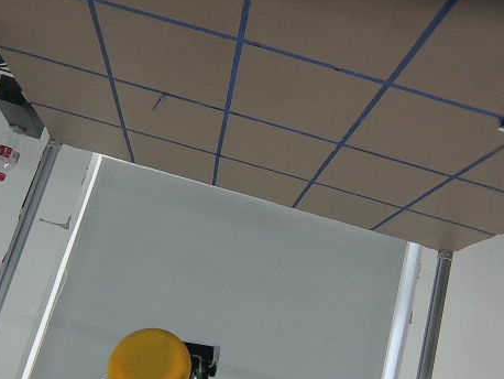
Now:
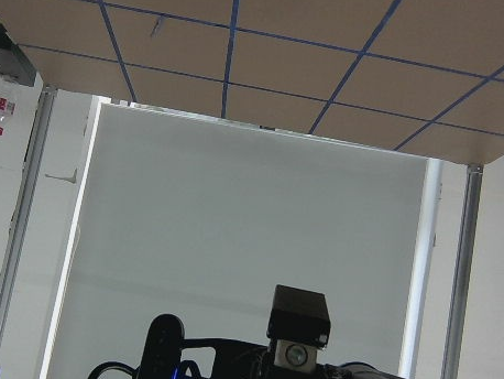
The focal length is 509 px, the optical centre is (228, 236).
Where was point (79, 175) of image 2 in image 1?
[72, 222]
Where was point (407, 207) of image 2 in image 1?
[386, 283]
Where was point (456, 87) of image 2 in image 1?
[424, 181]
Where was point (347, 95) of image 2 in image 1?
[327, 178]
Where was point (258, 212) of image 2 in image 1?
[242, 273]
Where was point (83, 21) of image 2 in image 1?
[92, 90]
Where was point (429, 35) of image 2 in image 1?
[399, 136]
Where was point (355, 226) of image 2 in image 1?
[335, 296]
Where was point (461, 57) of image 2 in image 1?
[428, 157]
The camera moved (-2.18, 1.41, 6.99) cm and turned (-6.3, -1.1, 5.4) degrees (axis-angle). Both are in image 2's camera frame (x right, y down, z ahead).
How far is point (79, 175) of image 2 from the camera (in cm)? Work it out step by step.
Same point in image 1: (72, 222)
Lens distortion: small
Without the rotation = (72, 222) rotated by (6.3, 1.1, -5.4) degrees = (78, 180)
Shift in y = 180 - 175 = 5 px, too small to triangulate
Estimated depth ≈ 237.7 cm
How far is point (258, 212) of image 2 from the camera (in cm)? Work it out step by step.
Same point in image 1: (242, 273)
Lens distortion: small
Without the rotation = (242, 273) rotated by (6.3, 1.1, -5.4) degrees = (253, 215)
Shift in x = 253 - 258 = -5 px, too small to triangulate
Estimated depth ≈ 238.5 cm
